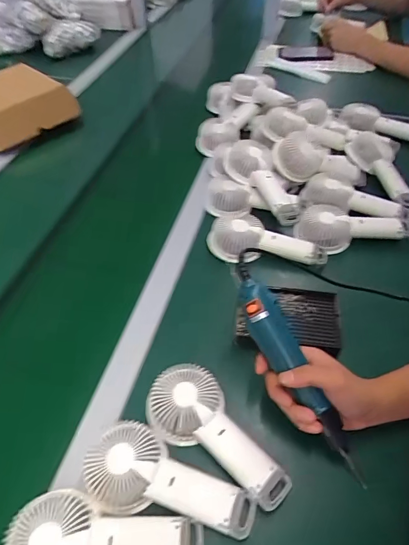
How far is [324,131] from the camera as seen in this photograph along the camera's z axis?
0.753 metres

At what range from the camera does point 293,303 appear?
528 millimetres

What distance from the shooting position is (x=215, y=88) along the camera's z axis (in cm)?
87.1

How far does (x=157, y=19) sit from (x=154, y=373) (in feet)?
4.451

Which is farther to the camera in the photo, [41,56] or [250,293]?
[41,56]

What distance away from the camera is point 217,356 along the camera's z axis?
0.580m

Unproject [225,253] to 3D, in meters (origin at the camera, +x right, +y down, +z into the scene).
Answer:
(0.033, -0.031, 0.584)

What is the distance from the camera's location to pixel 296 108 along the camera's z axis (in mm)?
763

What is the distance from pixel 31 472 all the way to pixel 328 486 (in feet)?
1.222

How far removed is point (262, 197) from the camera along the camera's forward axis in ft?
2.186

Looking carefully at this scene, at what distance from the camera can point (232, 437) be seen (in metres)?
0.402

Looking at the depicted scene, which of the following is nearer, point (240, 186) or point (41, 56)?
point (240, 186)

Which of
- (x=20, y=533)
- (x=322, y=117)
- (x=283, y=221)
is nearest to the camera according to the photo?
(x=20, y=533)

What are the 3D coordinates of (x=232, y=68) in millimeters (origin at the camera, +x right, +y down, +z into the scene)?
(141, -1035, 1882)

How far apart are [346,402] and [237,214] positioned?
37.3cm

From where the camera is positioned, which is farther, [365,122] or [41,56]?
[41,56]

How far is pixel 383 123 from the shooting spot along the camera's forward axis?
0.799 m

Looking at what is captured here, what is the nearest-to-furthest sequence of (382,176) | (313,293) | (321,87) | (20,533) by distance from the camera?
(20,533), (313,293), (382,176), (321,87)

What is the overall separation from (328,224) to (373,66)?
0.756 m

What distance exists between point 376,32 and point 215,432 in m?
1.264

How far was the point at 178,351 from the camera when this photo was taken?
22.35 inches

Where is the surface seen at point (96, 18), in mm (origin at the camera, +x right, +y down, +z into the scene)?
(-334, -787, 1148)

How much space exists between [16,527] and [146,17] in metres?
1.486
